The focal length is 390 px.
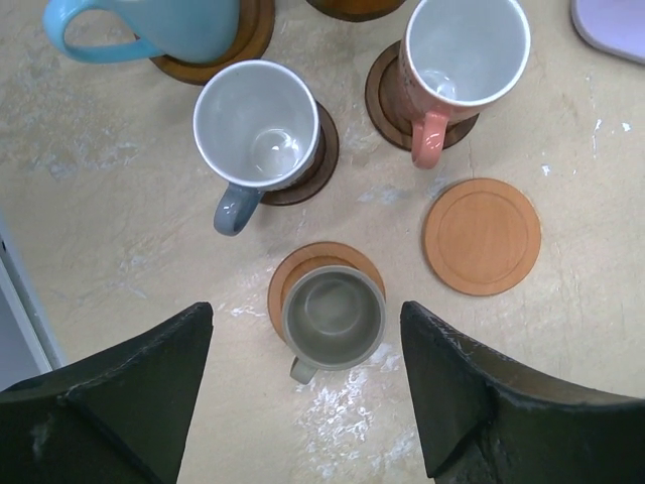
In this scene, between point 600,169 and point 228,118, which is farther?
point 600,169

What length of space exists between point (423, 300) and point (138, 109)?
0.270 meters

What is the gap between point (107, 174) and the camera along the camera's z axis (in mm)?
308

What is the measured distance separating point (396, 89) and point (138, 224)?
8.93 inches

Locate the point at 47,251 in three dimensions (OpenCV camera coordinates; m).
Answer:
(-0.223, 0.005, 0.309)

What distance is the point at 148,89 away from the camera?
307mm

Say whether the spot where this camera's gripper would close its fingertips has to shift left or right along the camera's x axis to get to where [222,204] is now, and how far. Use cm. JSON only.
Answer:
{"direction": "left", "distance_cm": 5.4}

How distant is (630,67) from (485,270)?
0.196 m

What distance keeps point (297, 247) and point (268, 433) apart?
0.488ft

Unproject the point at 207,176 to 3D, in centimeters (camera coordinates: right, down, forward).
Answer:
(-9.4, -5.4, 30.7)

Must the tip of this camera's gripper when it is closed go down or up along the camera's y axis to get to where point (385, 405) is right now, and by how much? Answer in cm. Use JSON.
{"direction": "down", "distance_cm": 10.1}

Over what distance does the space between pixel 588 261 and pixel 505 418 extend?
0.297 m

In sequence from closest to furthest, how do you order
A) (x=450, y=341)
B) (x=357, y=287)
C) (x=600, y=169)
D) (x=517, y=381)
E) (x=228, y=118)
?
(x=517, y=381)
(x=450, y=341)
(x=228, y=118)
(x=357, y=287)
(x=600, y=169)

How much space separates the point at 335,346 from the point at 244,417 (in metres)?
0.103

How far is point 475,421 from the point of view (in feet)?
0.257

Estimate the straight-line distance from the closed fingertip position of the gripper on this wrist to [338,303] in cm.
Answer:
14.9

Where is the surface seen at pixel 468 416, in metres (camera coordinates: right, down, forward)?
(0.030, 0.036, 0.082)

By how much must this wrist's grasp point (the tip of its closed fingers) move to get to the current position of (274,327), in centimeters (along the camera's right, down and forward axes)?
(-3.2, 3.8, 15.3)

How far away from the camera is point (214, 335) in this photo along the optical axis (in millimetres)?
308

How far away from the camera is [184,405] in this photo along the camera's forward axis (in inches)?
4.65

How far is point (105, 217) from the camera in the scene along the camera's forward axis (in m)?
0.308

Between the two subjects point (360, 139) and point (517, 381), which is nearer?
point (517, 381)

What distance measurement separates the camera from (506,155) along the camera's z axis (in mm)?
305

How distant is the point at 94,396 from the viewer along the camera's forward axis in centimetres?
7.2

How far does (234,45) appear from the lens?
0.969 ft

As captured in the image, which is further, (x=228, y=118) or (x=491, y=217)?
(x=491, y=217)

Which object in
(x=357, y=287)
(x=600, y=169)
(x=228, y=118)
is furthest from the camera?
(x=600, y=169)
